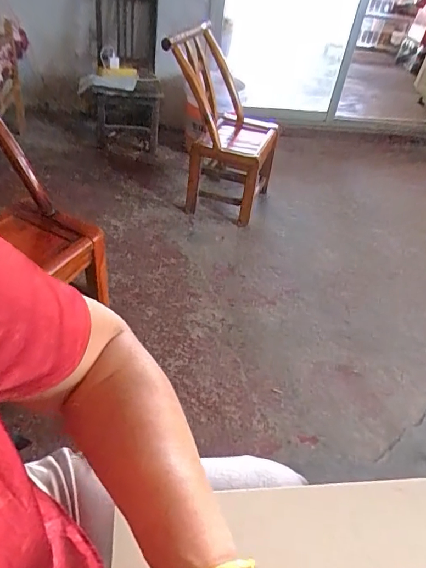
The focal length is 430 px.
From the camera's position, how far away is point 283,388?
4.290 ft

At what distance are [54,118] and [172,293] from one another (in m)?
1.106

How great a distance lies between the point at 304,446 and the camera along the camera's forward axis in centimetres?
116.4

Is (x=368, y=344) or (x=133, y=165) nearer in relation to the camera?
(x=368, y=344)

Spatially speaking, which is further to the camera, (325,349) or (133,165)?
(133,165)

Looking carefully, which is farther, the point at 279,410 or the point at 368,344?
the point at 368,344

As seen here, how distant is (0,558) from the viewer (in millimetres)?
213

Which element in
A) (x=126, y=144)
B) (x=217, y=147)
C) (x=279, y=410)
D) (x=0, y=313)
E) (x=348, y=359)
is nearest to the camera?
(x=0, y=313)

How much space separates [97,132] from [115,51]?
39.3 cm

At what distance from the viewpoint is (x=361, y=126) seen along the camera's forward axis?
7.747 feet

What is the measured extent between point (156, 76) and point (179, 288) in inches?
39.72

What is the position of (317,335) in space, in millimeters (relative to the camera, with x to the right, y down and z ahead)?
(363, 181, 1501)

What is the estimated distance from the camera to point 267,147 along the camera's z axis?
185.0 cm

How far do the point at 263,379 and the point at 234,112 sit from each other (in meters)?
1.182

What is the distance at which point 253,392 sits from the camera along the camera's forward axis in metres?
1.280

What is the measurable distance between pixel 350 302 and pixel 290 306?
0.826 feet

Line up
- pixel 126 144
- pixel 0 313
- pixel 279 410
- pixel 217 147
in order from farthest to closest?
pixel 126 144 → pixel 217 147 → pixel 279 410 → pixel 0 313

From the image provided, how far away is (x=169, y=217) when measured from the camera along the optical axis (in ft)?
5.862

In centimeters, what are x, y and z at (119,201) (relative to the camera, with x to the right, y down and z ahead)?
(-38.9, -34.5, 179.8)

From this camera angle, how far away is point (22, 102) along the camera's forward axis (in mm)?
2019

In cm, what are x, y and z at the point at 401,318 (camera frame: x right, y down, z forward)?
(70.1, 13.0, 160.5)

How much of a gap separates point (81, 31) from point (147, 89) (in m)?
0.521

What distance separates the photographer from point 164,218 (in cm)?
177.7
